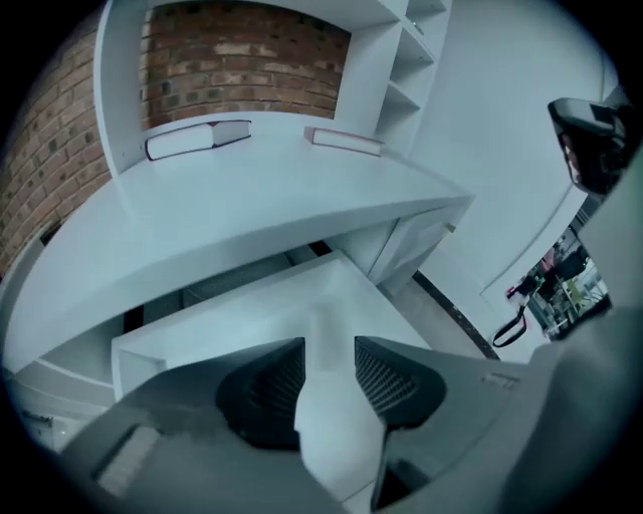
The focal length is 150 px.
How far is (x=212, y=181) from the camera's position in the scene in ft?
0.317

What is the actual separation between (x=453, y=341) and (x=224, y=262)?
1108mm

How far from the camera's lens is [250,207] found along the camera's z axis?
77mm

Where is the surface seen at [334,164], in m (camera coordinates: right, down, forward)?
(0.010, -0.117, 0.168)

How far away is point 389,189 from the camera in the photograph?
13.5cm

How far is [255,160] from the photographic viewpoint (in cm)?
14.4

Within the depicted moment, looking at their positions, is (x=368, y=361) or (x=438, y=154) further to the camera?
(x=438, y=154)

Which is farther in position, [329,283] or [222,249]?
[329,283]

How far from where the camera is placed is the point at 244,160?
14.2 centimetres

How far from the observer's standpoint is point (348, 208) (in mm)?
91

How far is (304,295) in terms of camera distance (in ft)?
0.675

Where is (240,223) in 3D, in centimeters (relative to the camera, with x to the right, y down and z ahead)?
(-4.1, -1.8, 6.7)

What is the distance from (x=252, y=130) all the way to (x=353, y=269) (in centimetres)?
54.9

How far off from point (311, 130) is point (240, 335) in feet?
1.308

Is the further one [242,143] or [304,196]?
[242,143]

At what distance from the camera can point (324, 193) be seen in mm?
101

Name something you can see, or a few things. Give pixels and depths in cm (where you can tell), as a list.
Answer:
- brick wall [241,59]
- open drawer [221,300]: 14.8 cm

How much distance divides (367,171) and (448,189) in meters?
0.207
